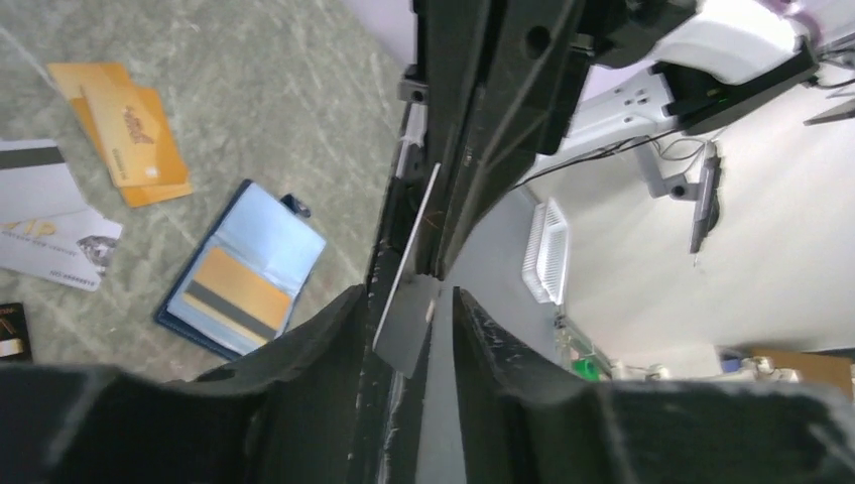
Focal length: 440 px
1. i need the depth for the tucked gold card at (230, 292)
(A) 0.207 meters (B) 0.364 meters (C) 0.118 meters
B
2. is the tucked gold card at (230, 292) thinner than 0.08 meters across
(A) No (B) Yes
B
3. how long the tucked gold card at (230, 292) is?
(A) 0.059 meters (B) 0.176 meters (C) 0.085 meters (D) 0.122 meters
C
